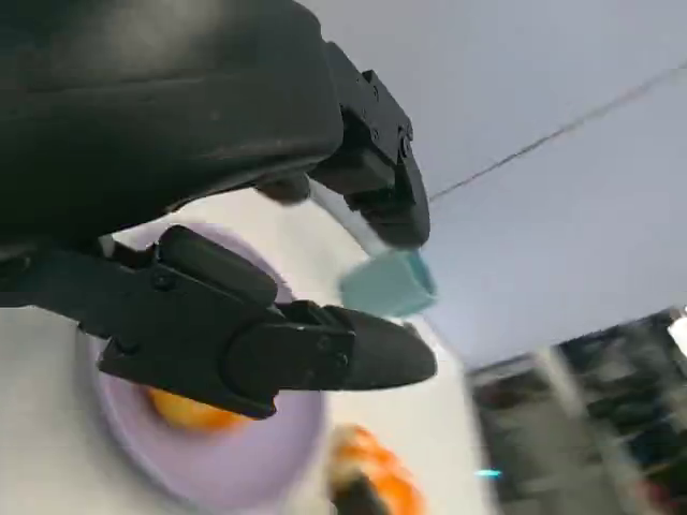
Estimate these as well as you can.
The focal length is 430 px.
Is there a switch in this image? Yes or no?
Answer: No.
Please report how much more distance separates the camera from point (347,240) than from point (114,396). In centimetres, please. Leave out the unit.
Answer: 42.6
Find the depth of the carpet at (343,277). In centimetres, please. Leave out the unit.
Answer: Carpet not found.
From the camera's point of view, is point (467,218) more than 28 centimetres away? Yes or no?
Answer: Yes.
